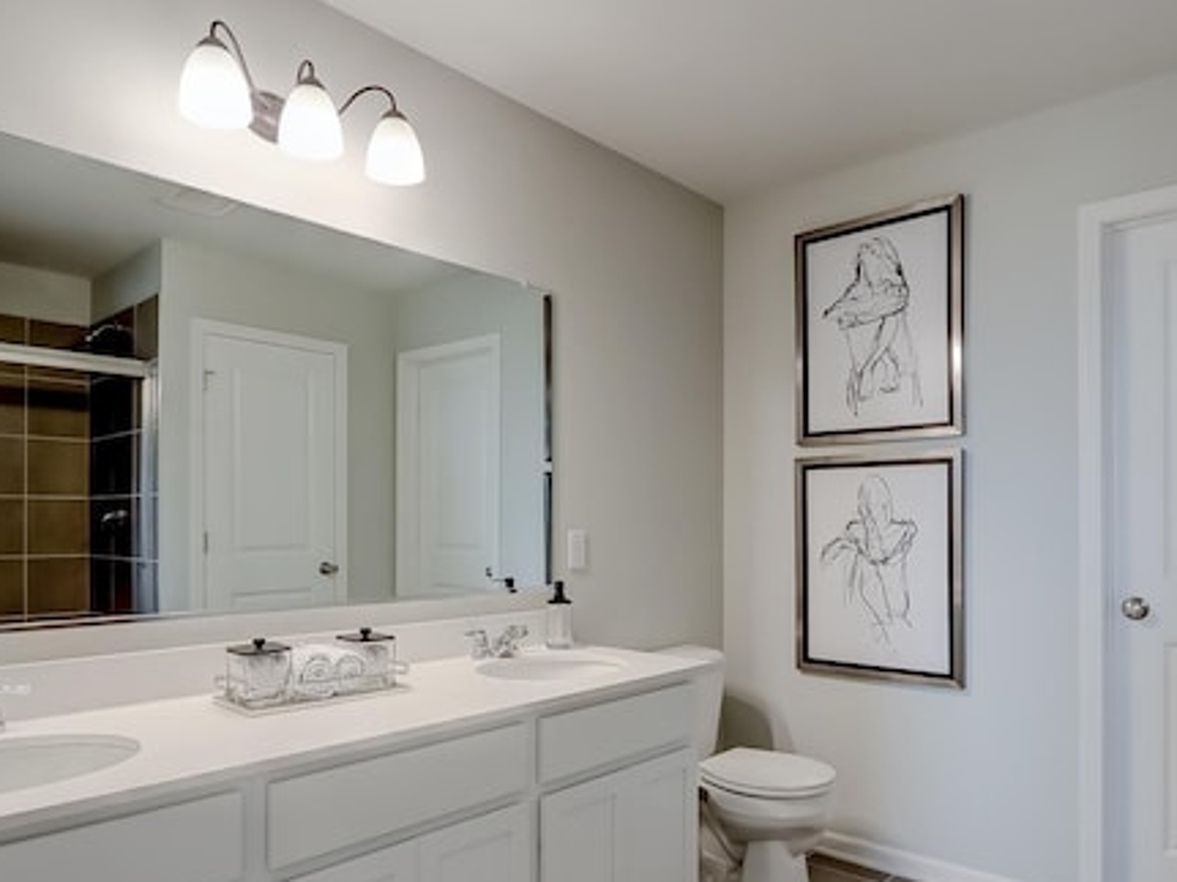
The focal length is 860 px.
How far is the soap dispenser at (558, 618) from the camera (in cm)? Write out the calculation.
Opposite edges: (559, 580), (558, 649)
Real span ≈ 20.2 cm
Apparent span = √((559 − 558)² + (649 − 580)²) = 69 px
Distance = focal length × real span ÷ apparent span = 860 × 20.2 ÷ 69 = 251.8 cm
